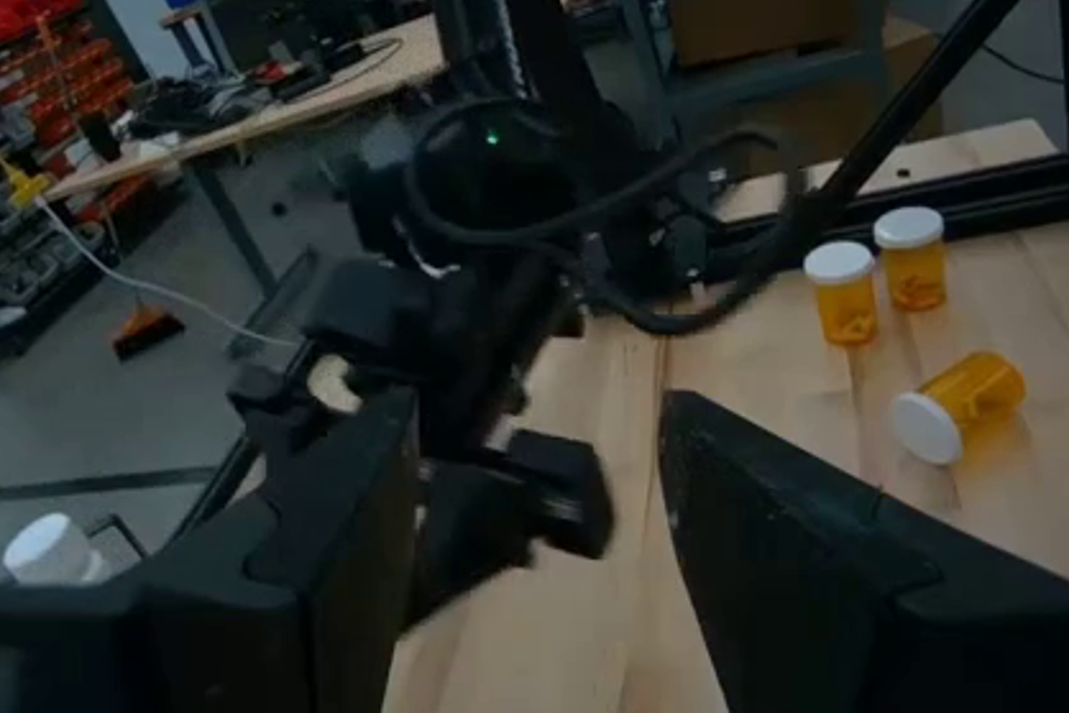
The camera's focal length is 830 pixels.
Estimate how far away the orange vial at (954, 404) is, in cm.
52.4
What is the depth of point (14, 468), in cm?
283.3
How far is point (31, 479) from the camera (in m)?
2.731
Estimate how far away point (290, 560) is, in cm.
6.2
